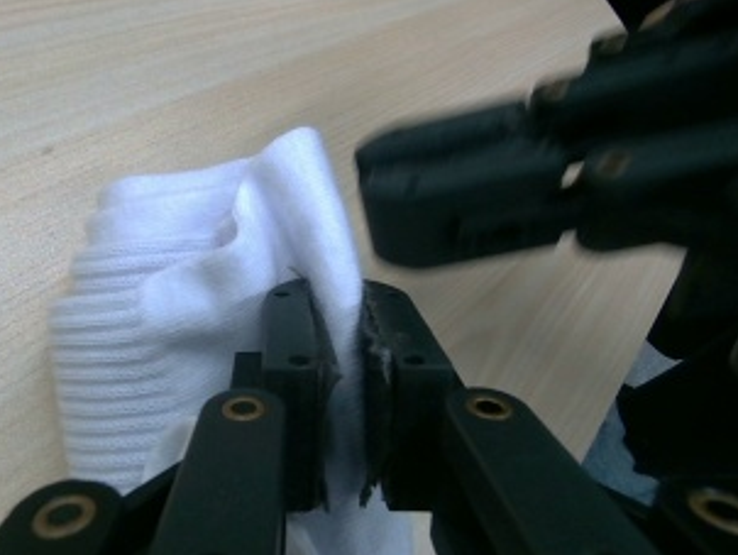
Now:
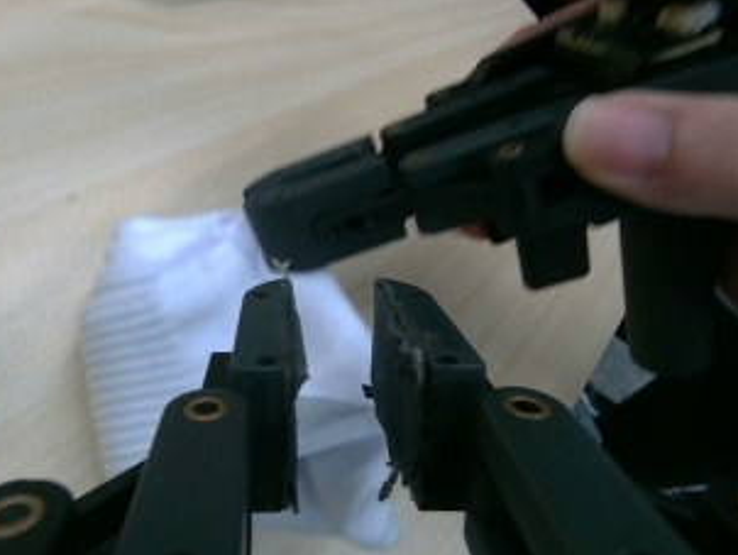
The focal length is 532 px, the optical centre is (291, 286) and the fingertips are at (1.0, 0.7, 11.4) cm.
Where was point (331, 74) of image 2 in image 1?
[360, 13]
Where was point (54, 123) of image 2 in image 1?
[27, 56]
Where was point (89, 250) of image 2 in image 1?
[68, 217]
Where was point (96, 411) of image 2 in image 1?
[70, 424]
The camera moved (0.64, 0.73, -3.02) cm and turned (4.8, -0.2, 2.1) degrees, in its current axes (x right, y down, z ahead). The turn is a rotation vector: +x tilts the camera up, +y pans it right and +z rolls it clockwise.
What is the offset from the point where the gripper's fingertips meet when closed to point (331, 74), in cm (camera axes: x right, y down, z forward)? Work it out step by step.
Same point in image 1: (360, 13)
Lens distortion: small
Without the rotation = (360, 13) rotated by (-4.8, 0.2, -2.1) degrees = (350, 65)
Disparity in x = 350 - 331 = 19 px
Pixels from centre = 350 - 291 = 59 px
Depth = (focal length × move right - pixels from centre × move ahead) / disparity = (532 × 0.64 - 59 × (-3.02)) / 19 = (340.48 - (-178.18)) / 19 = 518.66 / 19 = 27.3 cm
Right of the camera = (x - centre x) × depth / focal length = (331 - 291) × 27.3 / 532 = 2.1 cm
Down from the camera = (y - centre y) × depth / focal length = (74 - 286) × 27.3 / 532 = -10.9 cm
From the fingertips = (right, down, depth) - fingertips = (2.1, -10.9, 27.3) - (1.0, 0.7, 11.4) = (1.1, -11.6, 15.9) cm
Would the fingertips close on that exact spot? no
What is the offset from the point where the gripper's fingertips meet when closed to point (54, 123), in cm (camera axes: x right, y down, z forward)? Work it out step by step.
Same point in image 1: (27, 56)
Lens distortion: small
Without the rotation = (27, 56) rotated by (-4.8, 0.2, -2.1) degrees = (30, 117)
Disparity in x = 30 - 54 = -24 px
Pixels from centre = 30 - 291 = -261 px
Depth = (focal length × move right - pixels from centre × move ahead) / disparity = (532 × 0.64 - (-261) × (-3.02)) / (-24) = (340.48 - 788.22) / (-24) = -447.74 / (-24) = 18.7 cm
Right of the camera = (x - centre x) × depth / focal length = (54 - 291) × 18.7 / 532 = -8.3 cm
Down from the camera = (y - centre y) × depth / focal length = (123 - 286) × 18.7 / 532 = -5.7 cm
From the fingertips = (right, down, depth) - fingertips = (-8.3, -5.7, 18.7) - (1.0, 0.7, 11.4) = (-9.3, -6.4, 7.3) cm
Would the fingertips close on that exact spot? no
